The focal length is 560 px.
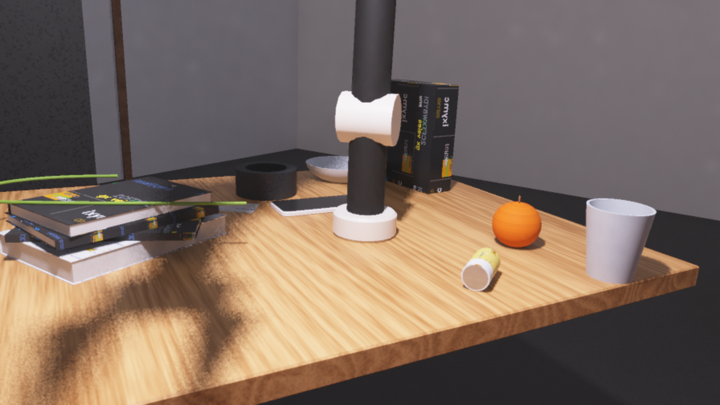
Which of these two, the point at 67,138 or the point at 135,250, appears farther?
the point at 67,138

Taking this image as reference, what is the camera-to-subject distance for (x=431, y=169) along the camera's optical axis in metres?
1.053

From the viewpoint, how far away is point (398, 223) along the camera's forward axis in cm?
87.5

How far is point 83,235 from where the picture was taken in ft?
2.048

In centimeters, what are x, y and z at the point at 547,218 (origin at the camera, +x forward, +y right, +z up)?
(93.6, 31.4, -2.8)

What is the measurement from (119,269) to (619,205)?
619 millimetres

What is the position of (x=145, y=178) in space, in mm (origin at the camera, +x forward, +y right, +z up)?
(825, -316, 35)

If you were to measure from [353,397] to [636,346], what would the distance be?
0.968 m

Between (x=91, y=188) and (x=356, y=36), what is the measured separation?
413mm

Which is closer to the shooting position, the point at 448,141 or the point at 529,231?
the point at 529,231

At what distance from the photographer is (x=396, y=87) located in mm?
1097

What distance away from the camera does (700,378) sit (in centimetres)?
164.3

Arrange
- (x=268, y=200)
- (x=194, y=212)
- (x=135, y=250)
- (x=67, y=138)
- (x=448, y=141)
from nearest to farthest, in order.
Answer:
(x=135, y=250) < (x=194, y=212) < (x=268, y=200) < (x=448, y=141) < (x=67, y=138)

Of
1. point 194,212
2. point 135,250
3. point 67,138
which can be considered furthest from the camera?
point 67,138

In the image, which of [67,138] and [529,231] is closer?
[529,231]

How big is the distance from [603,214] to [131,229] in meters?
0.560

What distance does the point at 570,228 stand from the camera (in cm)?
88.8

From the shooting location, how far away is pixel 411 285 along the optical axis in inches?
25.40

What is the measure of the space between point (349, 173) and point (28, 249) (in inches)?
16.05

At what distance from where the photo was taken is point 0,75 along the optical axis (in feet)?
5.557

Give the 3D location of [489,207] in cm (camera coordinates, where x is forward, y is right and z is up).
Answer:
(99.0, 23.0, -0.9)

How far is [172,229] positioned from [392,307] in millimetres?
295

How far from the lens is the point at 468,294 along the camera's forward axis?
628mm
